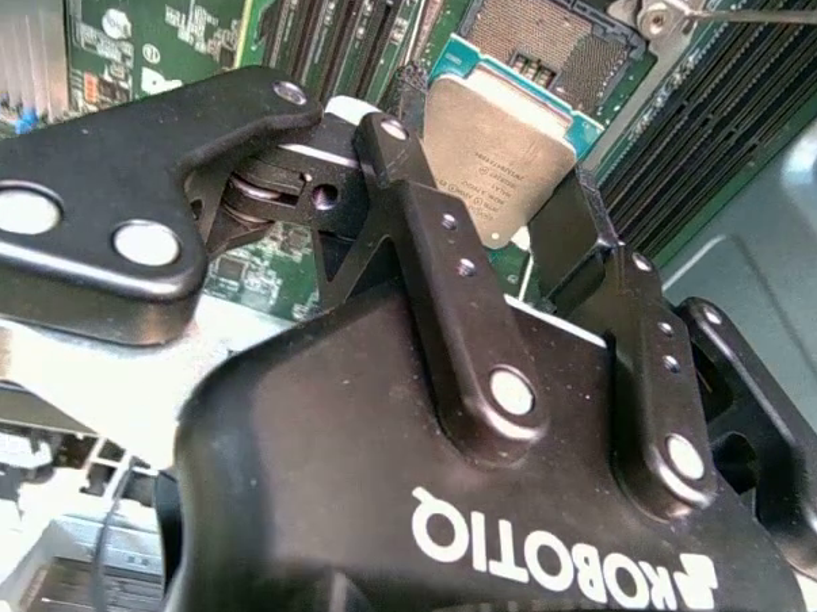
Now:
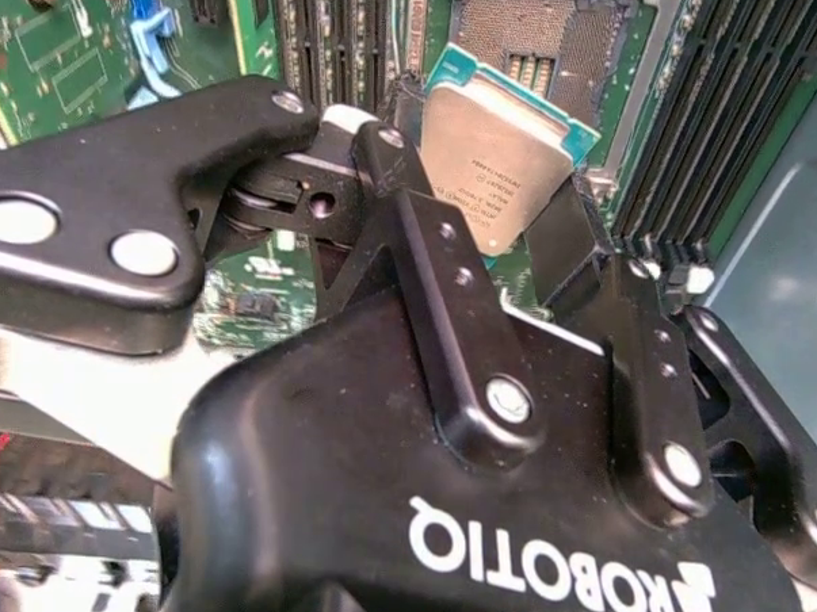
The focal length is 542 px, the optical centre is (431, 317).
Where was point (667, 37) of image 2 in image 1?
[655, 88]
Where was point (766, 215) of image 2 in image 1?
[682, 273]
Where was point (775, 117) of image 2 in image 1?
[716, 189]
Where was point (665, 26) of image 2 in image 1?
[657, 78]
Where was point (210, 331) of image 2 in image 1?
hidden
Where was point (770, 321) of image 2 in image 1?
hidden
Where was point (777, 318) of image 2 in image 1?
hidden
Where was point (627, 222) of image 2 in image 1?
hidden
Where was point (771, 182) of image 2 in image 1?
[695, 244]
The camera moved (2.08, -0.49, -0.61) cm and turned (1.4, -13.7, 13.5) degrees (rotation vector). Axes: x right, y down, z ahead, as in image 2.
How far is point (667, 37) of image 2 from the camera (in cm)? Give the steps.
In image 1: (655, 88)
Lens distortion: small
With the camera's turn undone = (655, 88) rotated by (-1.4, 13.7, -13.5) degrees = (752, 8)
Shift in x = 752 - 667 = 85 px
Pixels from centre = 752 - 431 = 321 px
Depth = (focal length * move right - pixels from centre * move ahead) / shift = (542 * 2.08 - 321 * (-0.61)) / 85 = (1127.36 - (-195.81)) / 85 = 1323.17 / 85 = 15.6 cm
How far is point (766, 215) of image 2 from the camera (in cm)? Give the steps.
In image 1: (682, 273)
Lens distortion: small
With the camera's turn undone = (682, 273) rotated by (-1.4, 13.7, -13.5) degrees = (841, 198)
Shift in x = 841 - 766 = 75 px
Pixels from centre = 841 - 431 = 410 px
Depth = (focal length * move right - pixels from centre * move ahead) / shift = (542 * 2.08 - 410 * (-0.61)) / 75 = (1127.36 - (-250.1)) / 75 = 1377.46 / 75 = 18.4 cm
